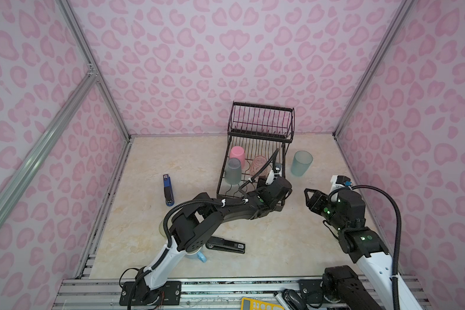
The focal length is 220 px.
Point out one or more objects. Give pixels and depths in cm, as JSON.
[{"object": "opaque pink plastic cup", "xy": [238, 152], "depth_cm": 99.0}, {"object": "black tool front rail", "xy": [296, 305], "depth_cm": 67.8}, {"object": "black stapler", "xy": [212, 242], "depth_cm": 80.6}, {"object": "yellow calculator", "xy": [248, 305], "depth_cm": 71.1}]
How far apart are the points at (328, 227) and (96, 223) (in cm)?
91.9
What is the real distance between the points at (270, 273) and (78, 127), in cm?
91.9
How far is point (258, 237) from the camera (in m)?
0.871
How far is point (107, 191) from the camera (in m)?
1.061
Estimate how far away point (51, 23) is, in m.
0.731
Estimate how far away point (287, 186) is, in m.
0.719
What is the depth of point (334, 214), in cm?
64.4
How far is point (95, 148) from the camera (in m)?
0.993
